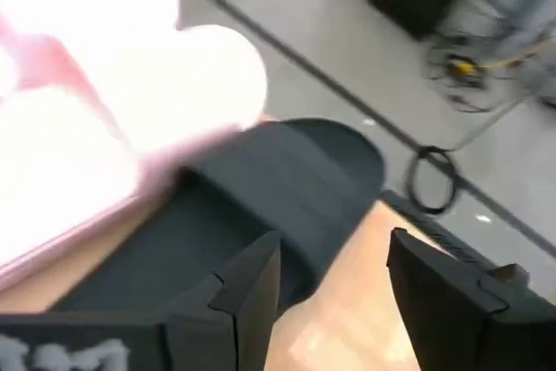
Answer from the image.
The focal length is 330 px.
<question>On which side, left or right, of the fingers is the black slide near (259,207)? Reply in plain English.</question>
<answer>I'd say left.</answer>
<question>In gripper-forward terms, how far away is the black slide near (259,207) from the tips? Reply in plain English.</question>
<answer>About 6.5 cm along the axis.</answer>
